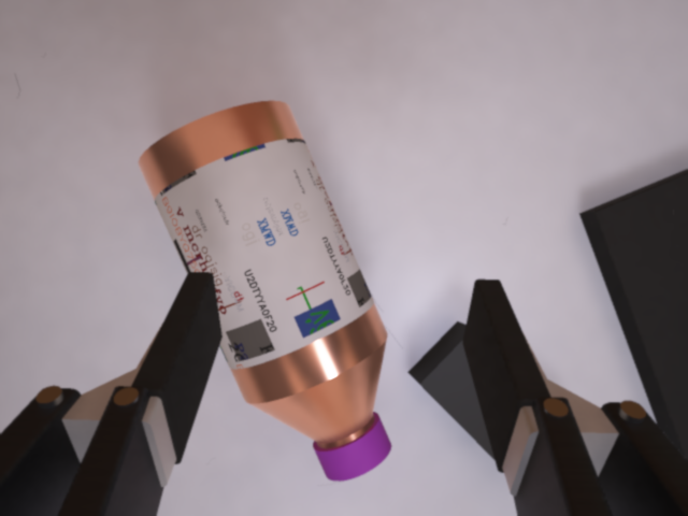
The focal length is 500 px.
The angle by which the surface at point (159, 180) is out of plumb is 41°.
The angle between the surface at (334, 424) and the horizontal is 34°.
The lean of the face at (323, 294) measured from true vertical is 66°.
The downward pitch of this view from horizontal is 84°.
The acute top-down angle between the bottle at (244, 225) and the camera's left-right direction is 66°.
